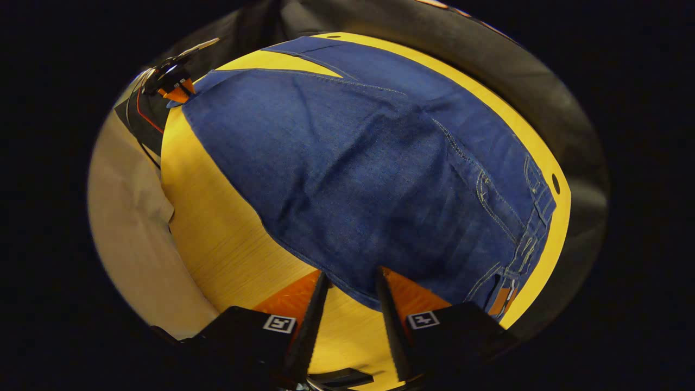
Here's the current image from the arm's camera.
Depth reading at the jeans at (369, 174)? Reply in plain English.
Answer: The range from the camera to the jeans at (369, 174) is 16.2 cm.
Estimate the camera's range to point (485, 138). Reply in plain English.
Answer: Looking through the camera, point (485, 138) is about 17.9 cm away.
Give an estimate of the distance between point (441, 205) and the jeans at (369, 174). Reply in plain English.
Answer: A string stretched from point (441, 205) to the jeans at (369, 174) would measure 8.2 cm.
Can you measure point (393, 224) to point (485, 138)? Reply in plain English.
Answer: The distance of point (393, 224) from point (485, 138) is about 20.3 cm.
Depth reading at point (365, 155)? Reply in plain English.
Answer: Along the camera's viewing axis, point (365, 155) is 16.5 cm out.
